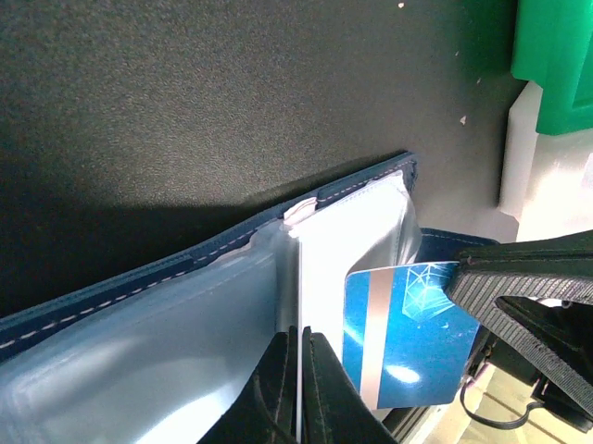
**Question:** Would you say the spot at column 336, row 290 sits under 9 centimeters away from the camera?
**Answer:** Nope.

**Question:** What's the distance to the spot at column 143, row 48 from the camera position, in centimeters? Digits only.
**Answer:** 6.2

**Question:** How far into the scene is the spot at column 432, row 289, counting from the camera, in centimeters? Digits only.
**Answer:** 13.4

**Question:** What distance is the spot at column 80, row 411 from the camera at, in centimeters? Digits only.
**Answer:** 6.3

